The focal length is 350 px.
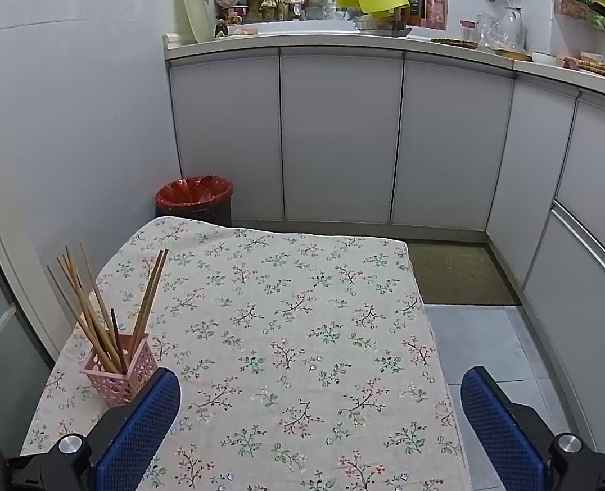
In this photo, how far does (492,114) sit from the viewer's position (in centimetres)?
101.2

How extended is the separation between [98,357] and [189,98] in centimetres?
99.2

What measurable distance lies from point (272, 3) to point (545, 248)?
1534 mm

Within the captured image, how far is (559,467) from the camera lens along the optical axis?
2.06 inches

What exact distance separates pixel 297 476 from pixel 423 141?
3.544 feet

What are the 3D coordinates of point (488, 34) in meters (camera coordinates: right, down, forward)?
(0.751, -0.906, 1.092)

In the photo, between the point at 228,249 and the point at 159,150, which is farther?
the point at 159,150

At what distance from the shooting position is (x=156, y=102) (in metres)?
1.01

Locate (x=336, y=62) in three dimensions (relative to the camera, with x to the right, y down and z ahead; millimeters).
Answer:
(101, -593, 1000)

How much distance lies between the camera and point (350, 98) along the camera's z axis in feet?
3.47

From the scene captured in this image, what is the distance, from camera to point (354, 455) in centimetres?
34.5

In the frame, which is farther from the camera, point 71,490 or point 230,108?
point 230,108

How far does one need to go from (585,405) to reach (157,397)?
88.0 centimetres

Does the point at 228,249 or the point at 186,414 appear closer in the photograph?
the point at 186,414

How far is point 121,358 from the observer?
15.08 inches

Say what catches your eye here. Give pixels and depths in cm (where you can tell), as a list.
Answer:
- red-lined bin (194,198)
- floral tablecloth (300,358): 48.3 cm
- pink perforated holder (118,381): 34.5 cm

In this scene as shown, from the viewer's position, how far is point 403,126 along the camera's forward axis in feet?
3.57

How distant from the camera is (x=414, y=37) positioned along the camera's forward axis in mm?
1274
